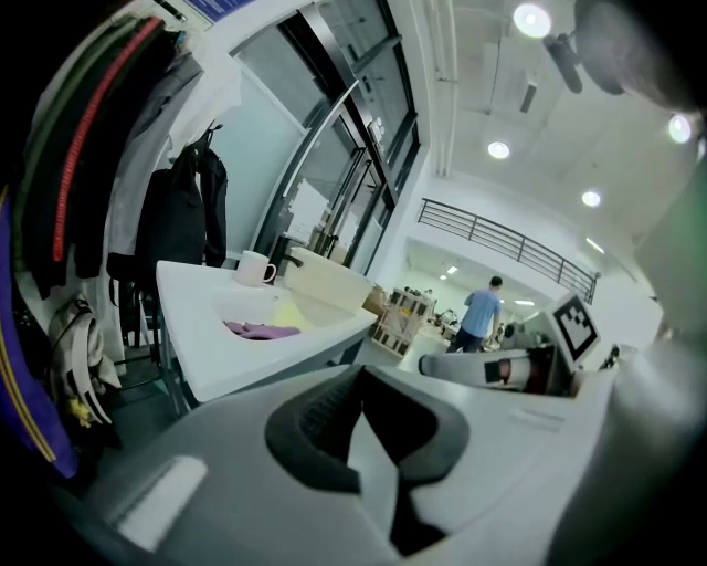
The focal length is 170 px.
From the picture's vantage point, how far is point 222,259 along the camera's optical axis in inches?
21.59

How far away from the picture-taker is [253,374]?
7.03 inches

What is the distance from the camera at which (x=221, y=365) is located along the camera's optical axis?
0.15 m

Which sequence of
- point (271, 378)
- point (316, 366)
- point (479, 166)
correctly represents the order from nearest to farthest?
point (271, 378) < point (316, 366) < point (479, 166)

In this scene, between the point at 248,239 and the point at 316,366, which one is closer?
the point at 316,366

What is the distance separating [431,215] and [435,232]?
0.48 meters

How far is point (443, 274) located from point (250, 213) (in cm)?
455.3

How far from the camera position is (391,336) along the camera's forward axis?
2153mm

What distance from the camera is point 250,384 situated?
0.572 ft

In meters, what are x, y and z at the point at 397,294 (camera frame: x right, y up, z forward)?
(0.568, -0.144, 2.191)

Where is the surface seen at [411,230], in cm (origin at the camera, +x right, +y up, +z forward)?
(136.8, 129.2, 380.2)

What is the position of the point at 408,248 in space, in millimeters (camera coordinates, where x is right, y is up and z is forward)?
(1362, 914, 4090)

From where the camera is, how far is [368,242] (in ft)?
9.44

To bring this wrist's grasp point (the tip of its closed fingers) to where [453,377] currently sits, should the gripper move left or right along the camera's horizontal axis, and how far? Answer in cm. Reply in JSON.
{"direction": "right", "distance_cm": 7.9}

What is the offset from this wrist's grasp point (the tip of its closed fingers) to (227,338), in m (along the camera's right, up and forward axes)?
(-0.197, -0.028, 0.095)

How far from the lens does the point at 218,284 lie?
0.37m

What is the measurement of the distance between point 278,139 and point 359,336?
148.3 cm

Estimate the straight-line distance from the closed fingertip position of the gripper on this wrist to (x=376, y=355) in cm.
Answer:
189.5

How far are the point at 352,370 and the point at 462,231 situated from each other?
4.42m

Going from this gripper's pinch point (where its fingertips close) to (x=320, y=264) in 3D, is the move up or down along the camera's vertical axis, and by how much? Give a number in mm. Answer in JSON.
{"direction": "up", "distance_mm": 122}

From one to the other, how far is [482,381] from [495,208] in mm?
4921

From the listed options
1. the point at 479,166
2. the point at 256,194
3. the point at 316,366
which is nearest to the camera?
the point at 316,366

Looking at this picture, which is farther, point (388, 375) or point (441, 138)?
point (441, 138)

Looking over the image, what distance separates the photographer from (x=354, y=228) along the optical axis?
2.35 m

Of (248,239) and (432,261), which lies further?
(432,261)

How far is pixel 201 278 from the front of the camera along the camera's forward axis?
34.1cm

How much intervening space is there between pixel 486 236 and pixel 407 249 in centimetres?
199.2
